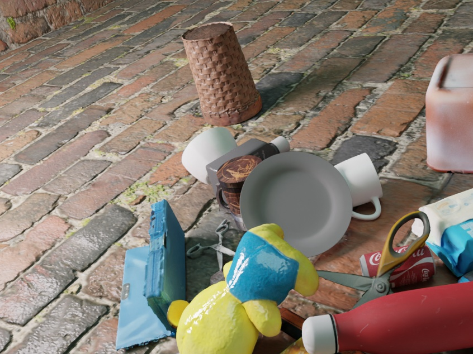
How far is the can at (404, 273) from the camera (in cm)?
71.4
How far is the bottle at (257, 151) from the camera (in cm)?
98.2
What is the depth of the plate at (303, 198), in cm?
81.4
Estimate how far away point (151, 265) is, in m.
0.748
